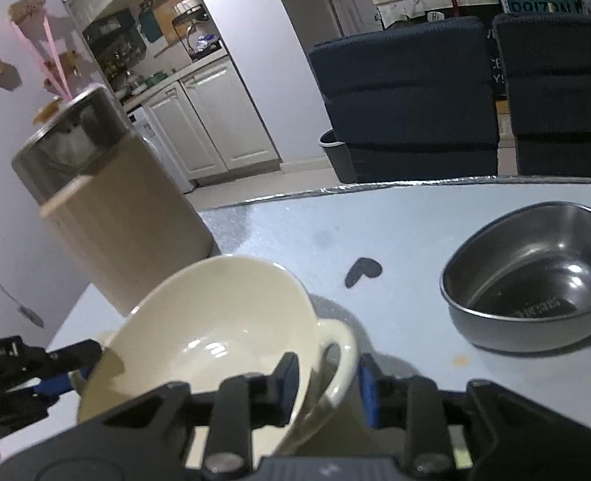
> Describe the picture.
A black gripper is at a cream two-handled bowl on a pale table, with a metal bowl, a tall beige container, dark chairs and a kitchen area also in view.
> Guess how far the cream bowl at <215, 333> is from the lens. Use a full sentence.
The estimated depth of the cream bowl at <215, 333> from the camera is 227 mm.
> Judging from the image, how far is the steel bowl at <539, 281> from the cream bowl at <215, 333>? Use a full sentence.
A string stretched from the steel bowl at <539, 281> to the cream bowl at <215, 333> would measure 220 mm.
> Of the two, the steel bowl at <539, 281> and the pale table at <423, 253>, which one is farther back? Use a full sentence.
Between the steel bowl at <539, 281> and the pale table at <423, 253>, the greater distance from the camera belongs to the pale table.
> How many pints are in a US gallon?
There are 8 pints in a US gallon.
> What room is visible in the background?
A kitchen
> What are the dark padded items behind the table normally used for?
They are chairs, normally used for sitting on.
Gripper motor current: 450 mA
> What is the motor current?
450 mA
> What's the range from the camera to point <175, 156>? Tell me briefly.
The depth of point <175, 156> is 2681 mm.
